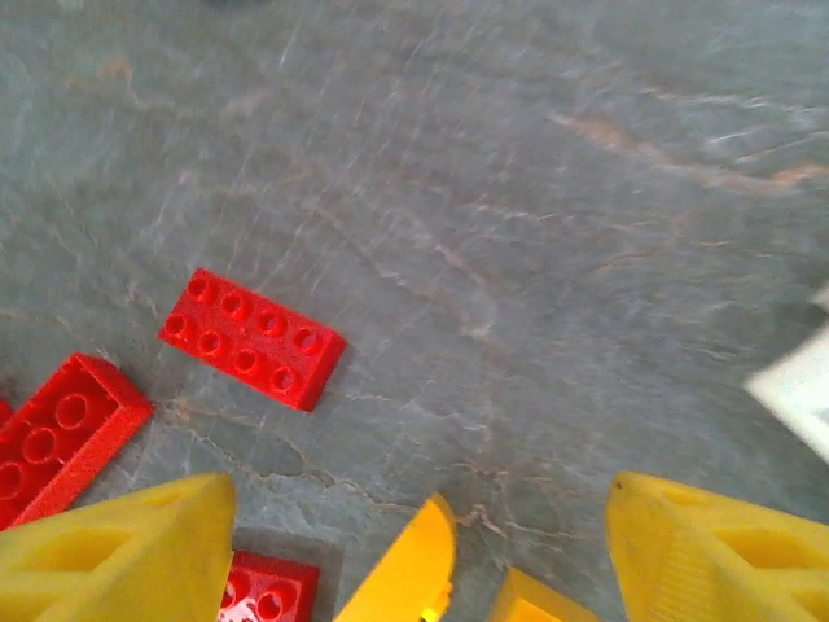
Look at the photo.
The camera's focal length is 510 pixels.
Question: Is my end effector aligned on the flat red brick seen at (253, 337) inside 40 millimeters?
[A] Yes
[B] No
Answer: [B]

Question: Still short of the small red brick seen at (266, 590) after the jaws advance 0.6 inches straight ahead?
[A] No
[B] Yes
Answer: [B]

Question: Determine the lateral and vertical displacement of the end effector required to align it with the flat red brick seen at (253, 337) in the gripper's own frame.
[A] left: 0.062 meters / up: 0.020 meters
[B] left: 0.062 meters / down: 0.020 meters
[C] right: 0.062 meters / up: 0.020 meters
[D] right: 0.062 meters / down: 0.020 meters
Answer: [B]

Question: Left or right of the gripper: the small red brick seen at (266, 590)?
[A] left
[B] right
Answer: [A]

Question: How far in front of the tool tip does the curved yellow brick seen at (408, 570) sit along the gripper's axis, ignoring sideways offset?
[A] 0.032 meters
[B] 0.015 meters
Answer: [A]

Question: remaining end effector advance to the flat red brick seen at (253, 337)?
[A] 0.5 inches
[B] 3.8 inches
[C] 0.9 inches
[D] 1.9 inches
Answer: [B]

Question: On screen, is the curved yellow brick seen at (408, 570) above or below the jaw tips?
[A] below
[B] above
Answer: [A]

